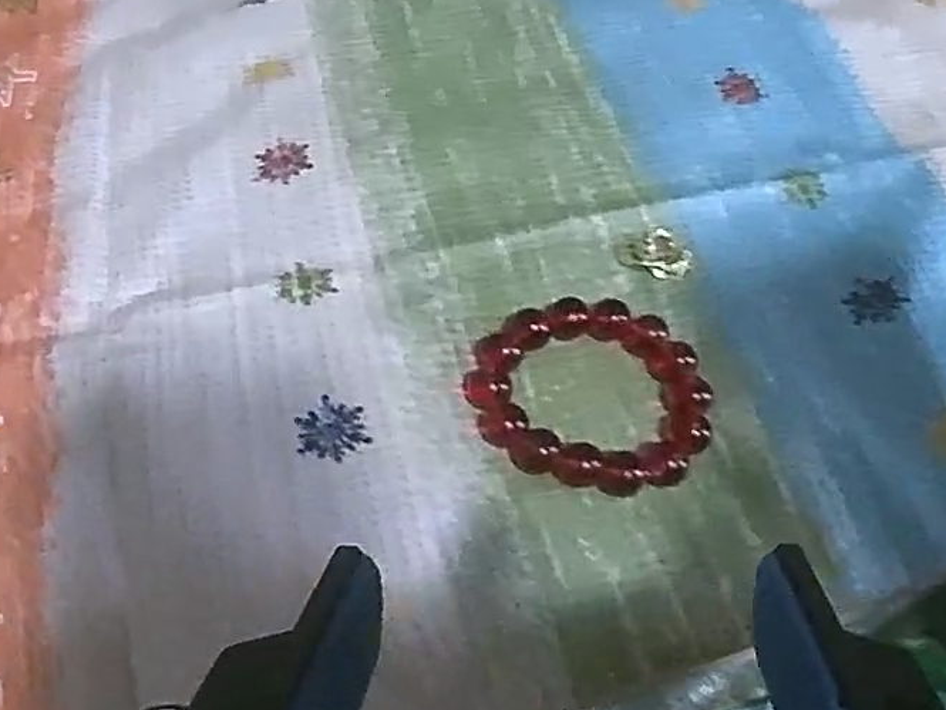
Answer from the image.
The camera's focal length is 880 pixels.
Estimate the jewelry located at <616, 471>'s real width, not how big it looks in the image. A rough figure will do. About 8 centimeters
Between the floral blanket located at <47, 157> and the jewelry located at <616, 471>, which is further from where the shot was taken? The floral blanket
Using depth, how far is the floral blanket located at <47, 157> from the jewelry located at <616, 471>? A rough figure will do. About 26 centimeters
